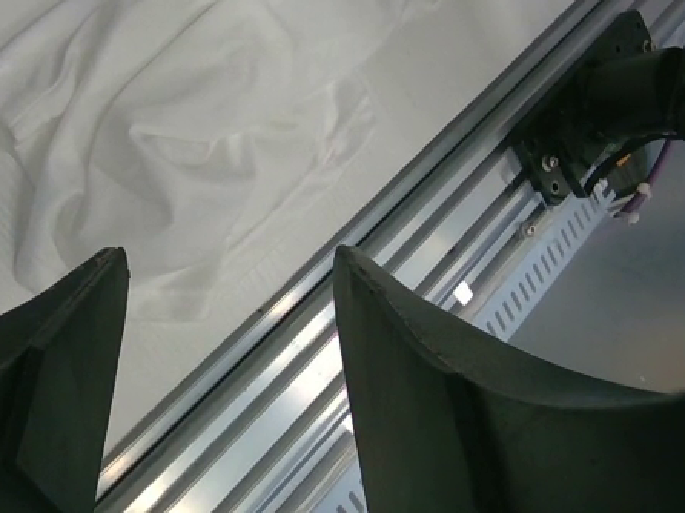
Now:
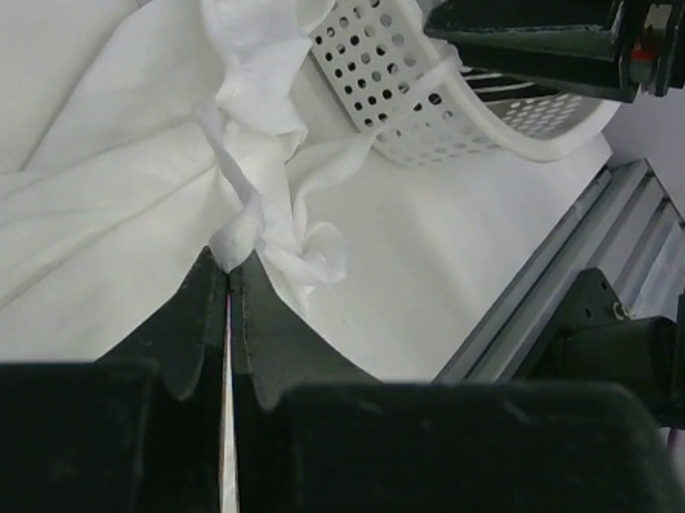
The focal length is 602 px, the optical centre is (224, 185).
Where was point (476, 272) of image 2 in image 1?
[524, 13]
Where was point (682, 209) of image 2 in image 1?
out of view
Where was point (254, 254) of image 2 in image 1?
moved
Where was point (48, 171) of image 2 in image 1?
out of view
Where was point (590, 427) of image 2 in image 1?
on the gripper
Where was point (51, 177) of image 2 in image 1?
out of view
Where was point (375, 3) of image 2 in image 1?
out of view
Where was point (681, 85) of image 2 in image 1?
out of view
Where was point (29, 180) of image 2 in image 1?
out of view
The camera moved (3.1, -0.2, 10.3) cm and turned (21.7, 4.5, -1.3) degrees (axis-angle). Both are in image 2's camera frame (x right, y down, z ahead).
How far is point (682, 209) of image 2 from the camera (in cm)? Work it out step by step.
In image 1: out of view, so can't triangulate
Estimated depth ≈ 59.1 cm
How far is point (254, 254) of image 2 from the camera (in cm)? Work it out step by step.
In image 1: it moved, so can't triangulate
Estimated depth ≈ 13.9 cm
